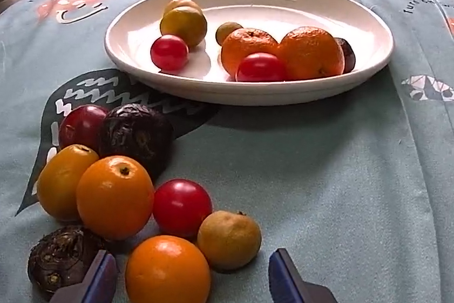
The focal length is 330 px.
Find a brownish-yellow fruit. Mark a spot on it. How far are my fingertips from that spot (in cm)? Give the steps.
Where the fingertips would meet: pixel (197, 264), depth: about 12.9 cm
Brownish-yellow fruit: pixel (230, 240), depth: about 13.9 cm
Forward = object depth - fingertip depth = 13.9 - 12.9 = 1.0 cm
Right of the fingertips: about 1.4 cm
Down from the fingertips: about -0.8 cm
Distance = sqrt(forward^2 + right^2 + down^2) = sqrt(1.0^2 + 1.4^2 + (-0.8)^2) = 1.9 cm
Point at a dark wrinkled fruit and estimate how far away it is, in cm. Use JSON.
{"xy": [62, 259], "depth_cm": 13.7}
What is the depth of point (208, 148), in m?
0.202
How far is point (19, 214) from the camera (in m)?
0.185
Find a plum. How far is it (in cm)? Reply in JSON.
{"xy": [83, 124], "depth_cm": 18.6}
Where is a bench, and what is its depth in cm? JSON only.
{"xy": [388, 199], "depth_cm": 14.5}
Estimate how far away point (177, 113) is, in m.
0.228
